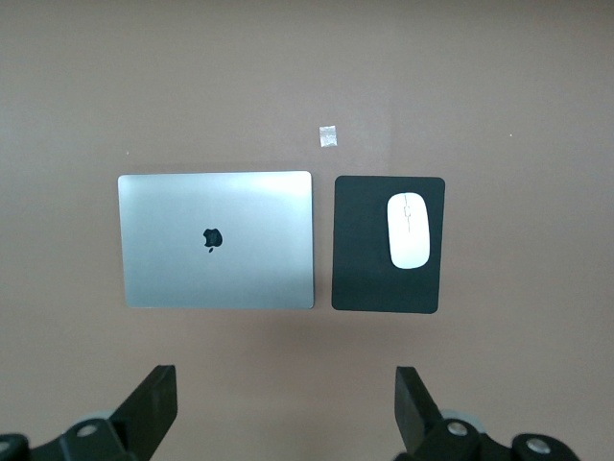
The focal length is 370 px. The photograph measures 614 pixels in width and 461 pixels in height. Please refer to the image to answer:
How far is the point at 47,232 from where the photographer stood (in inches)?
23.81

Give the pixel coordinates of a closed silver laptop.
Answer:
[218, 241]

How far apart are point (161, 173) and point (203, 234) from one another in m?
0.117

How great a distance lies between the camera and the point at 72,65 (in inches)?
22.45

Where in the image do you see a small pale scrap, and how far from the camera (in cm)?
[328, 137], 55.3 cm

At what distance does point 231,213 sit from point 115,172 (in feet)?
0.655

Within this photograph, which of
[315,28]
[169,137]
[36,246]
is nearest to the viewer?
[315,28]

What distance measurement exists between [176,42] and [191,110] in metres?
0.102

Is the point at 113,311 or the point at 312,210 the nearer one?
the point at 312,210

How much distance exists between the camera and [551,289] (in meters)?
0.554

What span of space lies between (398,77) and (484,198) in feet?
0.714

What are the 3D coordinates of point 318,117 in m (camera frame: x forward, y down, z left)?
(0.551, -0.173, -0.012)

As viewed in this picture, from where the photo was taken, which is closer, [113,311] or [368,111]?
[368,111]

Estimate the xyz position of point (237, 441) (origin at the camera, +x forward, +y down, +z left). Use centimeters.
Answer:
(62.1, 34.7, 12.2)

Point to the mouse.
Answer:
[410, 230]

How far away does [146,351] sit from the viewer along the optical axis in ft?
2.017

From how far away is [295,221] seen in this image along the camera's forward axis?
563 millimetres

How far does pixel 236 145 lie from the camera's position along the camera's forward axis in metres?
0.565

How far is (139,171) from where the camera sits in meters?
0.581

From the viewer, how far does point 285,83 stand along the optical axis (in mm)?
549
